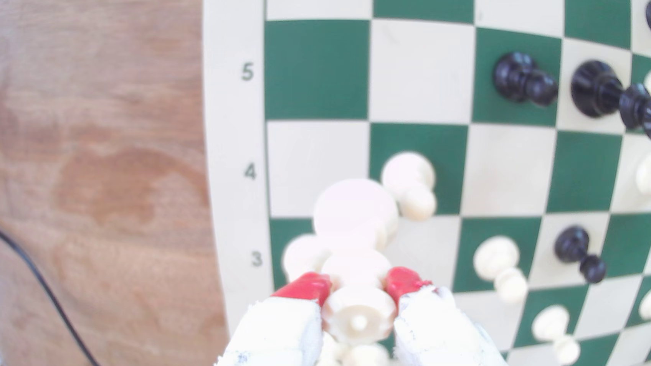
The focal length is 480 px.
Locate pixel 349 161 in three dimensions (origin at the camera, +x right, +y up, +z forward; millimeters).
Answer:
(9, 8, 176)

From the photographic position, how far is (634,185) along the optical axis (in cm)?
17.6

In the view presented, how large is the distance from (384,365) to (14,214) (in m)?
0.20

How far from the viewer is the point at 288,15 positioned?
157 millimetres

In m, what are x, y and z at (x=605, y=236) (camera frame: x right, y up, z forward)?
(0.131, -0.025, 0.186)

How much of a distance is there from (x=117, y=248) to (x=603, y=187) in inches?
8.59

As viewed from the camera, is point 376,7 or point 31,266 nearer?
point 376,7

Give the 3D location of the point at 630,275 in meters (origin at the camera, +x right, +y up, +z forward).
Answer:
(0.157, -0.048, 0.194)

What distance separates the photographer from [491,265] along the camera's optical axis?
182 millimetres

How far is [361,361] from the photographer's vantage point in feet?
0.65

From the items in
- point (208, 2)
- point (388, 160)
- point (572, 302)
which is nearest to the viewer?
point (208, 2)

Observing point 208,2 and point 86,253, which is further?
point 86,253

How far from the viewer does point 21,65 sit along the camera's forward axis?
16.1 cm

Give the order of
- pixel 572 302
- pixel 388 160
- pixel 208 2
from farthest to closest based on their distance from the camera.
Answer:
pixel 572 302 → pixel 388 160 → pixel 208 2

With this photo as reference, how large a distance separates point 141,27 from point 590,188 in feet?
0.64

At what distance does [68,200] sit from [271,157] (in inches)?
3.87

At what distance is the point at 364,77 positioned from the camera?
164mm

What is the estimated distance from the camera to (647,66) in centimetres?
15.6

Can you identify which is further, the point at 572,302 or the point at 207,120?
the point at 572,302

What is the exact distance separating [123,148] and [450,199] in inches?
5.21

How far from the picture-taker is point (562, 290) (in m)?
0.20

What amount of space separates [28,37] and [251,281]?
0.15 m

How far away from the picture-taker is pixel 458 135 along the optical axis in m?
0.17
